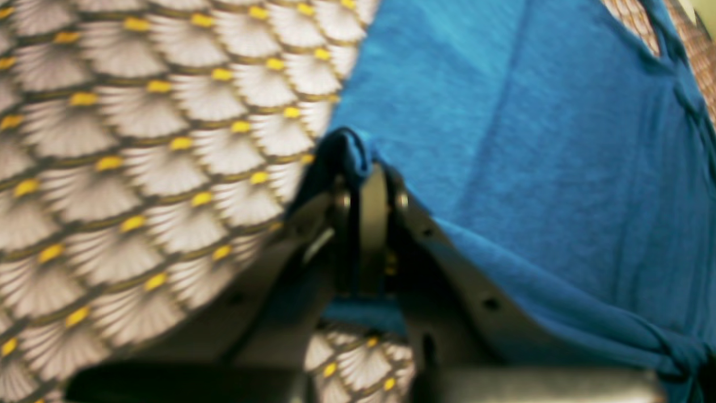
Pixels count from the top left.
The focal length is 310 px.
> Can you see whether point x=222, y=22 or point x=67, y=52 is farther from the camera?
Point x=222, y=22.
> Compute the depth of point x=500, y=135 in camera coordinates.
About 9 in.
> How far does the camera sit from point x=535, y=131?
About 10 in.
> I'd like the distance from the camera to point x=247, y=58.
About 6 in.
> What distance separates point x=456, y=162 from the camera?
About 8 in.
